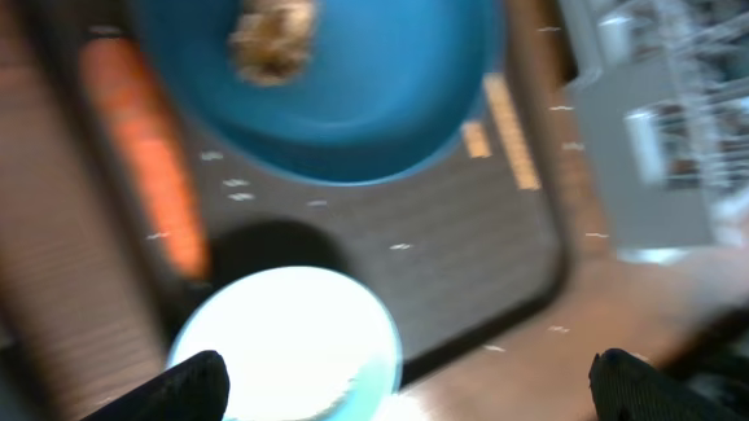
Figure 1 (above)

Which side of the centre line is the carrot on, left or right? left
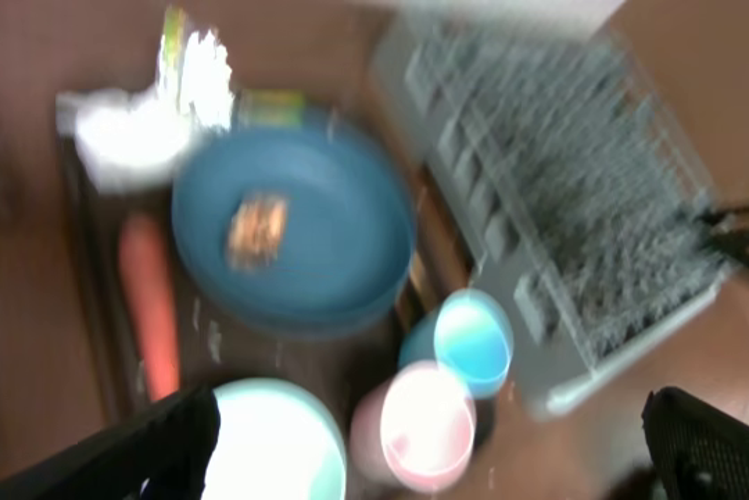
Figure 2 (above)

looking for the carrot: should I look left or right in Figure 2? left
